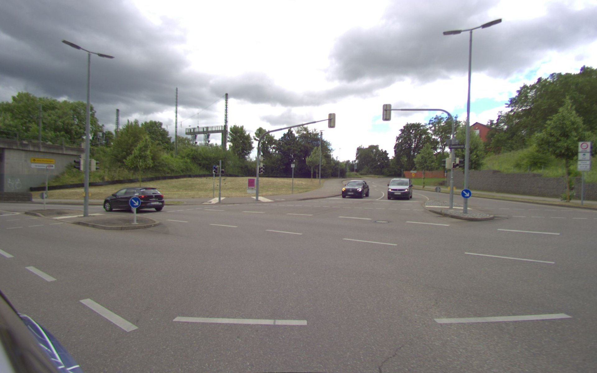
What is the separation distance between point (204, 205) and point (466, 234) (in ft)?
60.6

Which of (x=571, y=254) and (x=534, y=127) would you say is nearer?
(x=571, y=254)

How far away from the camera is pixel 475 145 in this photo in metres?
34.0

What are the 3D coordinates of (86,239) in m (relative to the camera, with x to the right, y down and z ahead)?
(-6.36, 1.61, 9.52)

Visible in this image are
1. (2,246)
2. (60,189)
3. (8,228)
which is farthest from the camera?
(60,189)

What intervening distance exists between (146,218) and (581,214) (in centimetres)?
2060

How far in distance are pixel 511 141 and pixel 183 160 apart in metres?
58.8

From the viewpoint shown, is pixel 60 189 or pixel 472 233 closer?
pixel 472 233

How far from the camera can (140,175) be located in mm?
41227

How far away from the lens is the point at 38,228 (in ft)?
41.1

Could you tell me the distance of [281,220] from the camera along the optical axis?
1341 cm

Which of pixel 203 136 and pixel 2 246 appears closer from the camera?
pixel 2 246

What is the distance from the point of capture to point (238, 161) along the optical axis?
210 ft

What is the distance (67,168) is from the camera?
3794cm

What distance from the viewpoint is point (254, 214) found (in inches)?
655

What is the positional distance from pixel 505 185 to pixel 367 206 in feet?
89.0

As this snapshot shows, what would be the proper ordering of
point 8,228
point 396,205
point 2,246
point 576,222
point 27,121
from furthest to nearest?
point 27,121 → point 396,205 → point 8,228 → point 576,222 → point 2,246

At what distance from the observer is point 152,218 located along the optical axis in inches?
600

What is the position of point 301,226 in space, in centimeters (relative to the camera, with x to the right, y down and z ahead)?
(28, 147, 1132)

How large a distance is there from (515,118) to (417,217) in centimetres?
5539

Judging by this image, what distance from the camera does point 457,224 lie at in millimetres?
10890

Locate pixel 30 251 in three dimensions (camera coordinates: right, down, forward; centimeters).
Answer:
(-661, 162, 778)

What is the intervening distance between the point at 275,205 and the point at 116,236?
13.1 metres
